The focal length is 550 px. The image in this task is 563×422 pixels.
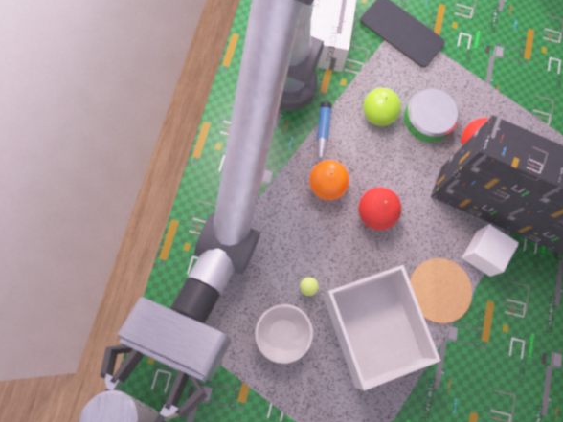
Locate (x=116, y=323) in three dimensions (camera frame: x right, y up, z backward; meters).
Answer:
(-0.441, -0.303, -1.503)

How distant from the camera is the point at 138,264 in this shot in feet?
5.068

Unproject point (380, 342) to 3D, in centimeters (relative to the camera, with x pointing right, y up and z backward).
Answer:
(14.6, -19.3, -79.9)

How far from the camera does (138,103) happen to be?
4.562 ft

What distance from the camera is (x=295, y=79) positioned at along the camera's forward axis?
32.37 inches

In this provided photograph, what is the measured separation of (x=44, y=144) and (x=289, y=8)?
611 mm

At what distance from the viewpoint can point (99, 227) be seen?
1.348 meters

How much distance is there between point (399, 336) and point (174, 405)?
13.07 inches

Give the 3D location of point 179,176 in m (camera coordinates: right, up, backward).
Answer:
(-0.295, 0.100, -1.614)

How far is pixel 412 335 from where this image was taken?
0.803m

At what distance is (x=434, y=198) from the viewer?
0.860 meters

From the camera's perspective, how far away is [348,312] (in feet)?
2.650

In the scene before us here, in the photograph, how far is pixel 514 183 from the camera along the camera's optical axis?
699mm

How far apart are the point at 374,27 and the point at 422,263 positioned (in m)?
0.412

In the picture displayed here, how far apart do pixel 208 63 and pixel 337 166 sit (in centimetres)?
102.7

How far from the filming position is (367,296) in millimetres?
815
